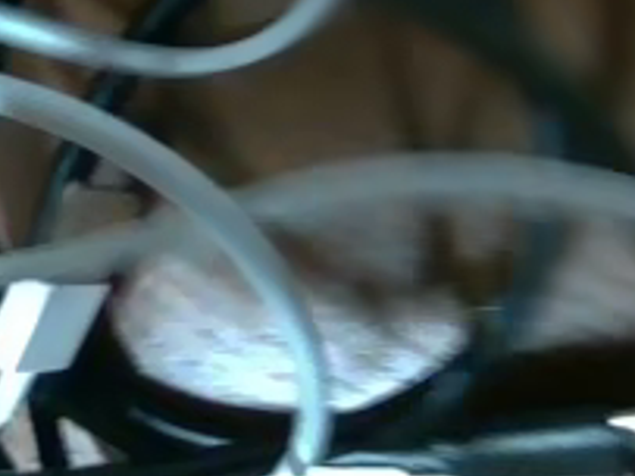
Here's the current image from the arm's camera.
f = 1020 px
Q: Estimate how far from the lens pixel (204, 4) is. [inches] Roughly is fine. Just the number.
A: 5
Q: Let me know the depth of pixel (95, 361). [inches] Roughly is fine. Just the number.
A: 6
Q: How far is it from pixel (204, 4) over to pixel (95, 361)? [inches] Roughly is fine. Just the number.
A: 2
